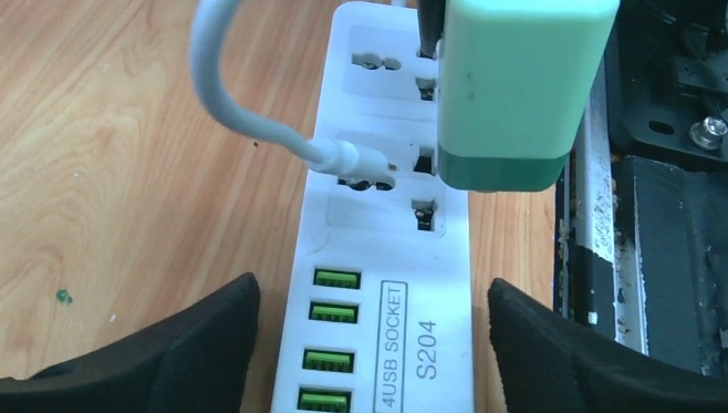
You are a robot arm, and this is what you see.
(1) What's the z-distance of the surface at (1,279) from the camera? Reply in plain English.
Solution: 14.9 cm, roughly.
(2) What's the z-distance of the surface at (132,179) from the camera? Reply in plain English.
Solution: 17.0 cm, roughly.
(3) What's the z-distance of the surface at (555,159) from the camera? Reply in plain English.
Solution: 9.4 cm, roughly.
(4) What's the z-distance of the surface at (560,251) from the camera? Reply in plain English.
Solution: 17.4 cm, roughly.
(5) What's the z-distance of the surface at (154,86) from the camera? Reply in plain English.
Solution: 19.3 cm, roughly.
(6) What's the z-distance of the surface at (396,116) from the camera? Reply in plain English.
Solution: 15.7 cm, roughly.
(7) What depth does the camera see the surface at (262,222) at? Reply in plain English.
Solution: Looks like 16.7 cm.
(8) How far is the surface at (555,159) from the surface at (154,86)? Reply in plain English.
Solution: I get 16.1 cm.
